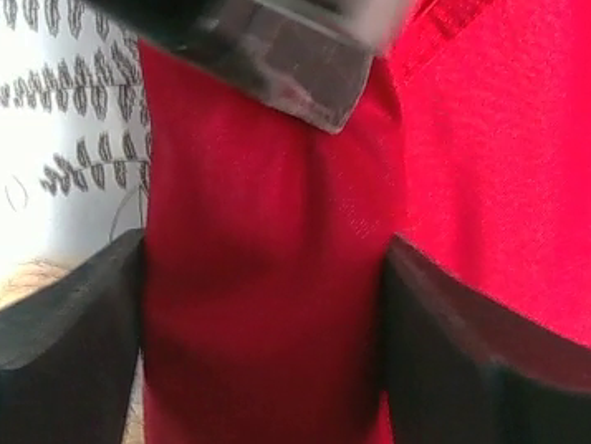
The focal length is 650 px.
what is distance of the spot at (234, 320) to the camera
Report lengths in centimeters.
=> 12.8 cm
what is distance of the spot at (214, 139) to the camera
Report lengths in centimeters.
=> 12.4 cm
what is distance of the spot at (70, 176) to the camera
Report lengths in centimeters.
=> 14.6 cm
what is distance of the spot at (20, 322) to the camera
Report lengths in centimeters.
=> 9.0 cm
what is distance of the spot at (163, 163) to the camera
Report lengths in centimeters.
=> 12.9 cm
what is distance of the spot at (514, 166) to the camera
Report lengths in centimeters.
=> 16.2 cm
